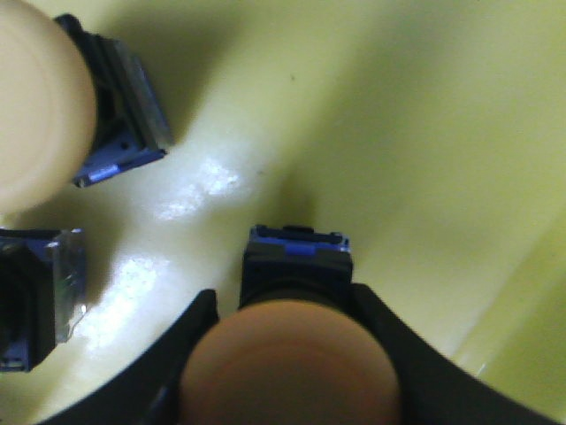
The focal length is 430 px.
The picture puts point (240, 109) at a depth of 0.15m.
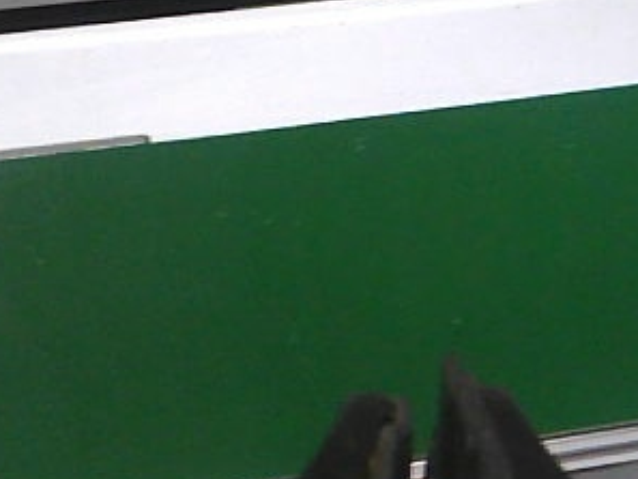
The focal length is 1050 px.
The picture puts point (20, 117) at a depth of 0.52m.
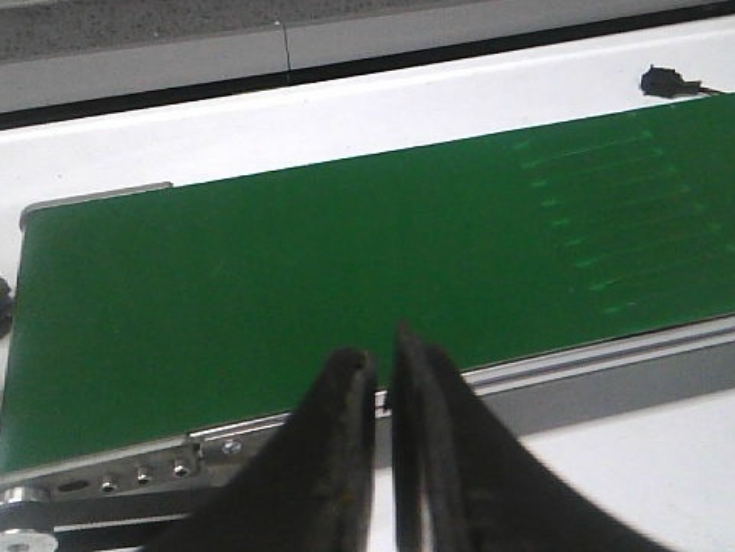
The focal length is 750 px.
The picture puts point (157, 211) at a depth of 0.40m.
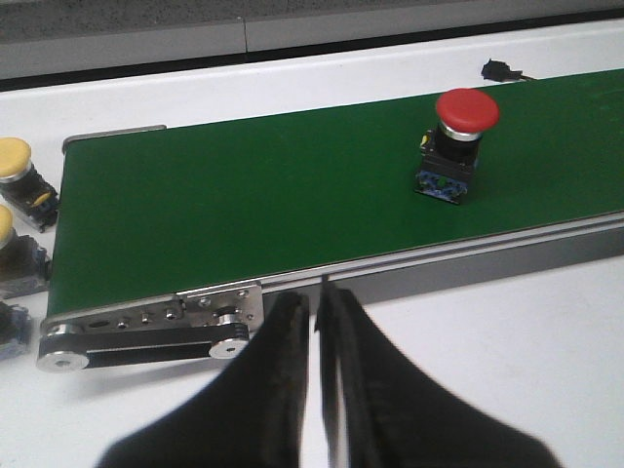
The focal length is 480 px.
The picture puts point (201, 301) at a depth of 0.30m.
